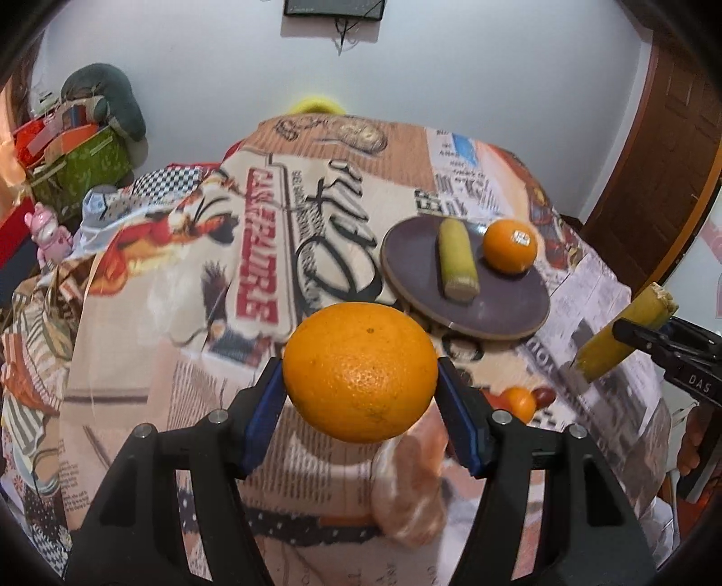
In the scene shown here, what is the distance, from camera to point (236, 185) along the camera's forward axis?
0.309 m

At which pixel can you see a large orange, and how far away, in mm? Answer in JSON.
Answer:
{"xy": [359, 370], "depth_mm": 90}

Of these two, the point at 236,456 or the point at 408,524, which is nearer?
the point at 236,456

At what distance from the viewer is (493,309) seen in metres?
0.256

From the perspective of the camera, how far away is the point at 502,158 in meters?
0.517

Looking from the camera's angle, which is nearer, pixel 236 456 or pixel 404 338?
pixel 236 456

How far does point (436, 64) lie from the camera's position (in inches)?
36.61

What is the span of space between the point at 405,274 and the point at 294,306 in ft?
0.350

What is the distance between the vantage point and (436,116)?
1148mm

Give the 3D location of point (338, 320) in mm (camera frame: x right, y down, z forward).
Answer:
(-9, 11, 103)

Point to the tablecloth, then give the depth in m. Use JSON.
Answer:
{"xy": [189, 352], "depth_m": 0.191}

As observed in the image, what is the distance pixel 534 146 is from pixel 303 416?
1844mm

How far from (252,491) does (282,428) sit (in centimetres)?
4.8

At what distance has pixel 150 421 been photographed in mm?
154

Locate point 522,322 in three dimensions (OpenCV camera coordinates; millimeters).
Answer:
(157, 31, 239)

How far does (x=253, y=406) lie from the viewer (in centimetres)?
8.0

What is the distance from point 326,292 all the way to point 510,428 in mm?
200

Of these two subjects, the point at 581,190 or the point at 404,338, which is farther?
the point at 581,190

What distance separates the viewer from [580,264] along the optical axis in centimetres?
34.9
